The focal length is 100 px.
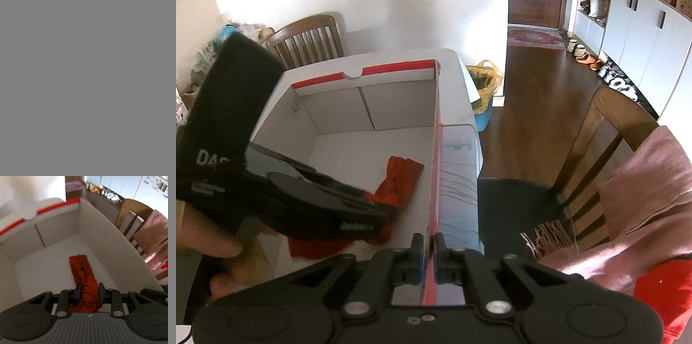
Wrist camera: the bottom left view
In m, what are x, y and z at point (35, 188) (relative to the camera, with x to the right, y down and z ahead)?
(-0.537, -0.775, 0.738)

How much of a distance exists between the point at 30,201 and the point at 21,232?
41.15 inches

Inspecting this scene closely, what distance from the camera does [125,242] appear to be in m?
0.122

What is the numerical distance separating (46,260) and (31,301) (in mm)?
158

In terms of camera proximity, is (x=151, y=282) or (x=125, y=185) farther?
(x=125, y=185)

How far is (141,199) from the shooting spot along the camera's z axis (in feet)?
3.973

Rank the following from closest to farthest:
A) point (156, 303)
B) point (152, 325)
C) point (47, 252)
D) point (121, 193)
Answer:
1. point (152, 325)
2. point (156, 303)
3. point (47, 252)
4. point (121, 193)

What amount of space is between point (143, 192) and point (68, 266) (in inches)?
69.19

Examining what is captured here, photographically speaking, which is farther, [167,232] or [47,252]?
[167,232]

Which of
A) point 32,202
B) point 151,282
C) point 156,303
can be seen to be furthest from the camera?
point 32,202

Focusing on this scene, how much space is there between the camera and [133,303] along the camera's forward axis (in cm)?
6.8

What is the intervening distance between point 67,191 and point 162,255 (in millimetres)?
2307

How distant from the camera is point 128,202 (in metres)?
0.387

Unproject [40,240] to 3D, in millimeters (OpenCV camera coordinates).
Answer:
(-100, -44, 205)

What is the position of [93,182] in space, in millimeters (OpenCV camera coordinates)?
(202, -2071, 1965)

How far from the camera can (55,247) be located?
0.236 m

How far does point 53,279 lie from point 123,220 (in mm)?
495

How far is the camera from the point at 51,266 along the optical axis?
21.3cm

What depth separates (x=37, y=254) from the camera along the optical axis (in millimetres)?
225

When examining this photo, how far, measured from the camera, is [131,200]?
0.369m

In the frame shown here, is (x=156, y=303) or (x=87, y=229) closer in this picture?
(x=156, y=303)

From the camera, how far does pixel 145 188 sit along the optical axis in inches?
39.32

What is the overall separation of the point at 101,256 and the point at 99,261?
21mm
